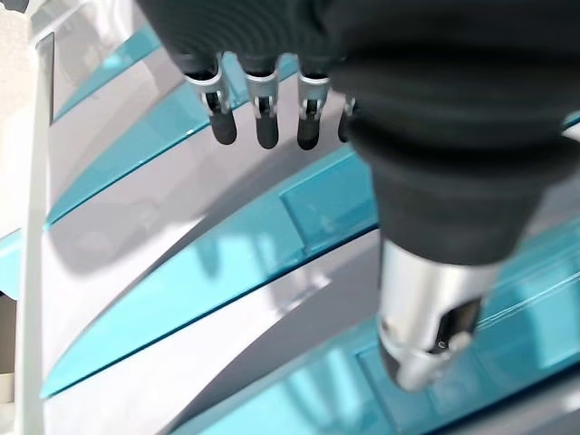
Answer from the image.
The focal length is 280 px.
From the lens, the spot at pixel (60, 186) is about 274 millimeters away.
Between the spot at pixel (14, 152) and the spot at pixel (16, 215), the one that lies farther from the camera is the spot at pixel (14, 152).
The distance separating the spot at pixel (14, 152) and the spot at pixel (60, 186) is roughly 139 millimeters.
